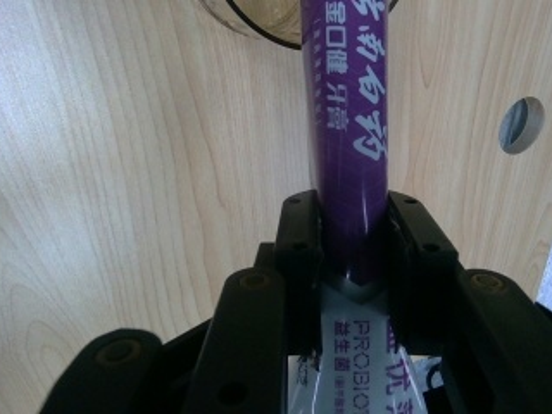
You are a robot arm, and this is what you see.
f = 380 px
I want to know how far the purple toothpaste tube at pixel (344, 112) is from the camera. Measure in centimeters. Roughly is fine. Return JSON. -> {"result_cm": 8}
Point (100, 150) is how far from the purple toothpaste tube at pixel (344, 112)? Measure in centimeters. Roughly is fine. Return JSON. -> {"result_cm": 18}
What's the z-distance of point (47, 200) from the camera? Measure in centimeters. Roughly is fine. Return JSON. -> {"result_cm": 23}
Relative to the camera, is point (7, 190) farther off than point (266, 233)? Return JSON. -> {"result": false}
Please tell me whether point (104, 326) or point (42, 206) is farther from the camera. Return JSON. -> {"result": "point (104, 326)"}
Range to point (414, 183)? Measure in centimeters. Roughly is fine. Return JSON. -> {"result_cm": 30}
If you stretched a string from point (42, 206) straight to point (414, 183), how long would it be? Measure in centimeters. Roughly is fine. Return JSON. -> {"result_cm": 26}
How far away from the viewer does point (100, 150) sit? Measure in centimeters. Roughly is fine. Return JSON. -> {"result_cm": 23}
